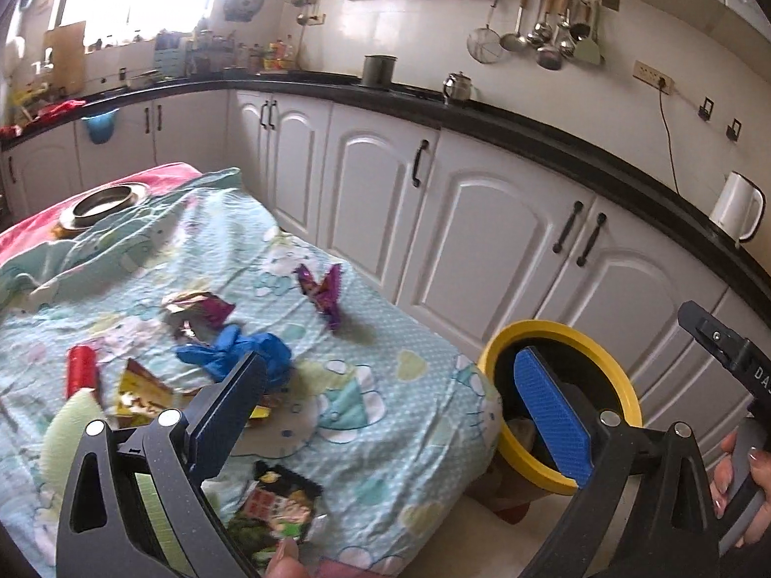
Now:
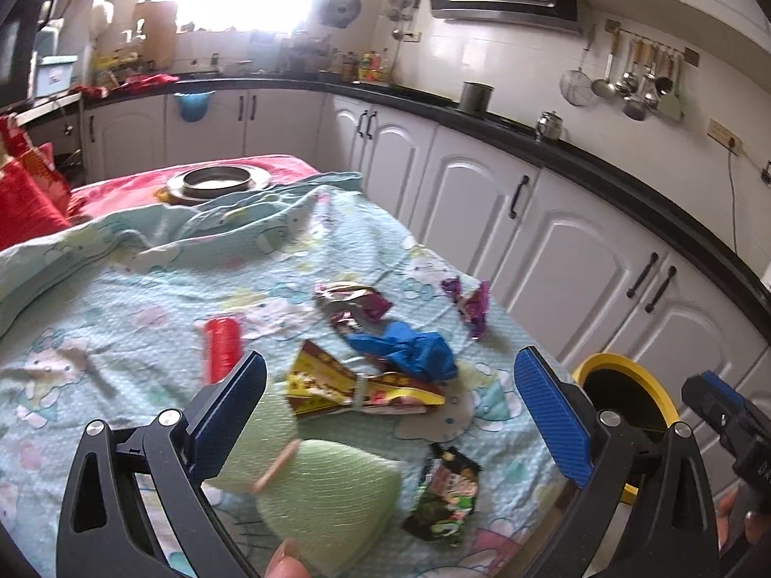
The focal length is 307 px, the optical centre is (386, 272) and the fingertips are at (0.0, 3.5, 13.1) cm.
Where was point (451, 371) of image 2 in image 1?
[278, 376]
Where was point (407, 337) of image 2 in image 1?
[227, 343]
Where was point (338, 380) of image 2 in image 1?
[163, 396]
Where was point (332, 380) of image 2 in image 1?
[157, 397]
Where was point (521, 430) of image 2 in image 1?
[379, 440]
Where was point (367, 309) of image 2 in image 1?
[207, 315]
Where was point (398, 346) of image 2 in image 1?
[216, 355]
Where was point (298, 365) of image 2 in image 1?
[125, 384]
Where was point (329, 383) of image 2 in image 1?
[153, 401]
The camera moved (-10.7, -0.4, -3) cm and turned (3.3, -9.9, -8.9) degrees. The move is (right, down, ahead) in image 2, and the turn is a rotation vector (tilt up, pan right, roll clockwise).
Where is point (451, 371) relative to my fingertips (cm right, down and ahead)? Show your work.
Same point in image 1: (278, 376)
Lens distortion: too large to triangulate
Depth ≈ 23.3 cm
Right of the camera ≈ 5.3 cm
Down from the camera ≈ 7.9 cm
From the fingertips = (right, down, depth) - fingertips = (5.3, 7.9, 23.3) - (0.0, 3.5, 13.1) = (5.3, 4.4, 10.2) cm
Would closing now pinch that exact spot? no
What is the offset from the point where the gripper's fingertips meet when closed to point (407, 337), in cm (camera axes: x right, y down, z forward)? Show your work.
Same point in image 1: (227, 343)
Lens distortion: too large to triangulate
Depth ≈ 24.6 cm
Right of the camera = (x - centre x) * depth / focal length = (407 - 386) * 24.6 / 307 = 1.7 cm
Down from the camera = (y - centre y) * depth / focal length = (337 - 272) * 24.6 / 307 = 5.2 cm
From the fingertips = (right, down, depth) - fingertips = (1.7, 5.2, 24.6) - (0.0, 3.5, 13.1) = (1.7, 1.7, 11.5) cm
Would closing now pinch that exact spot? no
